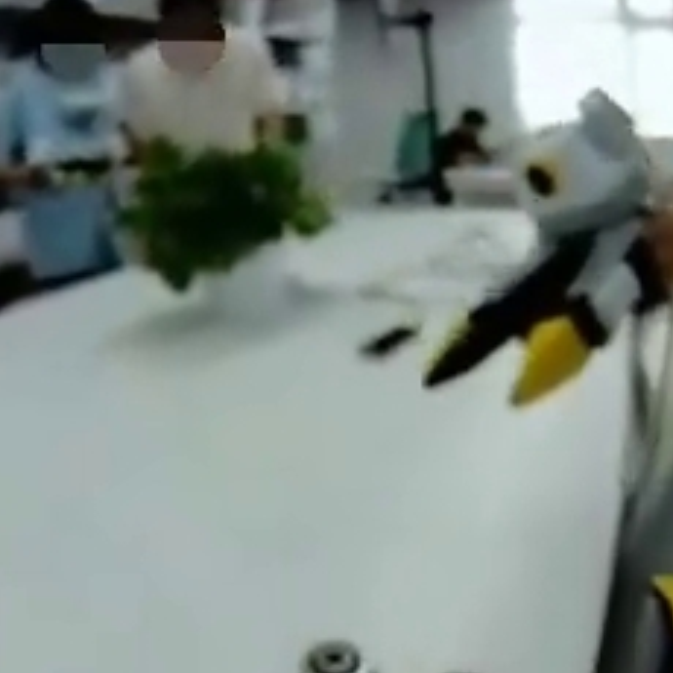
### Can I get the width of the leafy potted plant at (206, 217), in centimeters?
31.9 cm, roughly.

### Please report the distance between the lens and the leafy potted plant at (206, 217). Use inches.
I'd estimate 36.9 in.

